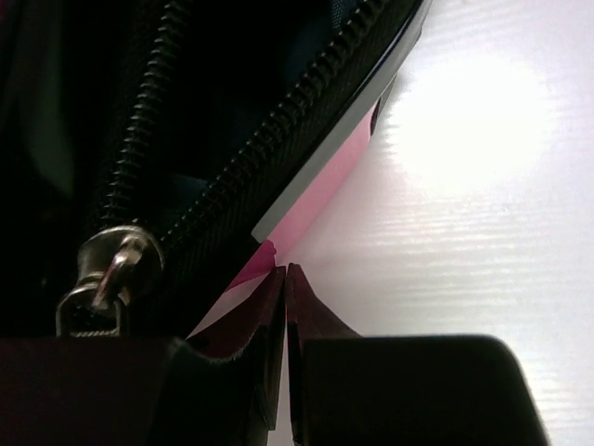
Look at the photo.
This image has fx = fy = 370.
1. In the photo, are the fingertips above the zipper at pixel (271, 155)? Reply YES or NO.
NO
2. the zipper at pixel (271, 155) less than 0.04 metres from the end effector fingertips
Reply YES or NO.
NO
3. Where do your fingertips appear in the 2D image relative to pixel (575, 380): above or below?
above
